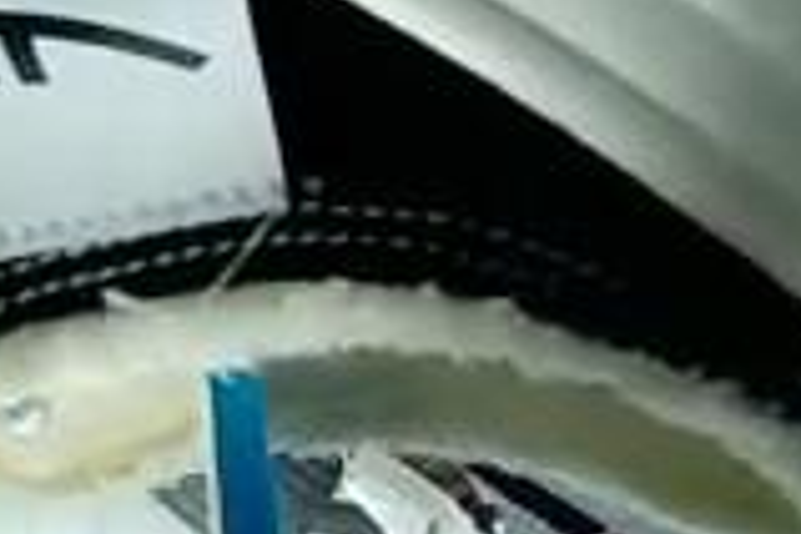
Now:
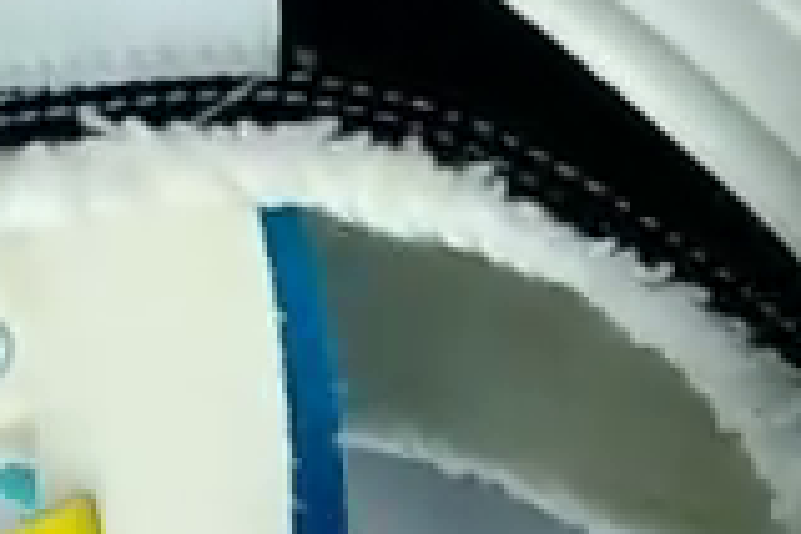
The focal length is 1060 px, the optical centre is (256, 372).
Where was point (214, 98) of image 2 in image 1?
[230, 250]
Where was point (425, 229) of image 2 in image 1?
[455, 352]
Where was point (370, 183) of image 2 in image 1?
[392, 329]
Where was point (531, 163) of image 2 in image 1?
[551, 269]
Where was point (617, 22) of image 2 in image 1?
[625, 107]
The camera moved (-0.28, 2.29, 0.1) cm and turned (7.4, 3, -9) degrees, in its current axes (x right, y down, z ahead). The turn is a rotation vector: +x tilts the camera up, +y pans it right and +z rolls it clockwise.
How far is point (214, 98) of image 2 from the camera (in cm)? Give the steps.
In image 1: (230, 250)
Lens distortion: small
Without the rotation = (230, 250) rotated by (-7.4, -3, 9) degrees = (183, 380)
Parallax in y = 380 − 98 = 282 px
Pixels from centre = 380 − 372 = 8 px
Depth = (focal length × move down − pixels from centre × move ahead) ÷ parallax = (1060 × 2.29 − 8 × 0.1) ÷ 282 = (2427.4 − 0.8) ÷ 282 = 2426.6 ÷ 282 = 8.6 cm
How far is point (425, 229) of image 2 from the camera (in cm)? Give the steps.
In image 1: (455, 352)
Lens distortion: small
Without the rotation = (455, 352) rotated by (-7.4, -3, 9) degrees = (389, 516)
Parallax in y = 516 − 229 = 287 px
Pixels from centre = 516 − 372 = 144 px
Depth = (focal length × move down − pixels from centre × move ahead) ÷ parallax = (1060 × 2.29 − 144 × 0.1) ÷ 287 = (2427.4 − 14.4) ÷ 287 = 2413 ÷ 287 = 8.4 cm
